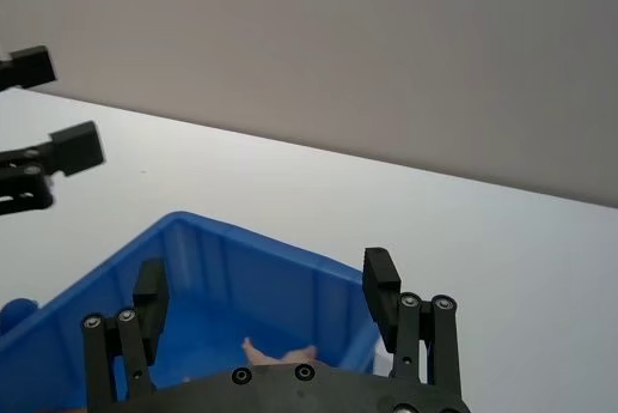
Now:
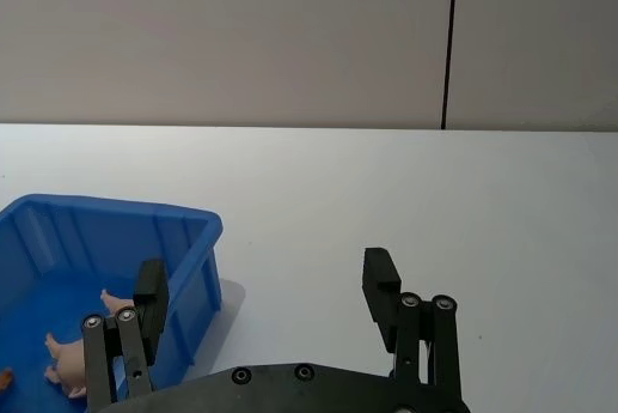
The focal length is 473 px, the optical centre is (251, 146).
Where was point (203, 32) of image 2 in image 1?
[372, 56]
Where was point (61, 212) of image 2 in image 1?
[211, 238]
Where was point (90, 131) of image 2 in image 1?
[230, 136]
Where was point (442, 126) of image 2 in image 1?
out of view
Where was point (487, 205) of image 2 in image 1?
out of view
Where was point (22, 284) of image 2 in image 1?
hidden
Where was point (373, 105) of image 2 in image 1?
[561, 170]
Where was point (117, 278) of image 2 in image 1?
[253, 318]
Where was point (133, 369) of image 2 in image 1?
on the gripper
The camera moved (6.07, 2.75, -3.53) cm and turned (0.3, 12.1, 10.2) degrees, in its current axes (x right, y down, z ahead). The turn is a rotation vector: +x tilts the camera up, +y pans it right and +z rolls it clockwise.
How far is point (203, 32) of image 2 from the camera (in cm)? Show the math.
Same point in image 1: (372, 56)
Lens distortion: small
With the camera's turn undone = (372, 56) rotated by (-0.3, -12.1, -10.2) degrees = (253, 50)
Parallax in x = 253 − 203 = 50 px
Pixels from centre = 253 − 251 = 2 px
Depth = (focal length × move right − pixels from centre × move ahead) / parallax = (473 × 6.07 − 2 × (-3.53)) / 50 = (2871.11 − (-7.06)) / 50 = 2878.17 / 50 = 57.6 cm
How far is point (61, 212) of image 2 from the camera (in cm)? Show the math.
Same point in image 1: (211, 238)
Lens distortion: small
With the camera's turn undone = (211, 238) rotated by (-0.3, -12.1, -10.2) degrees = (126, 259)
Parallax in x = 126 − 61 = 65 px
Pixels from centre = 126 − 251 = -125 px
Depth = (focal length × move right − pixels from centre × move ahead) / parallax = (473 × 6.07 − (-125) × (-3.53)) / 65 = (2871.11 − 441.25) / 65 = 2429.86 / 65 = 37.4 cm
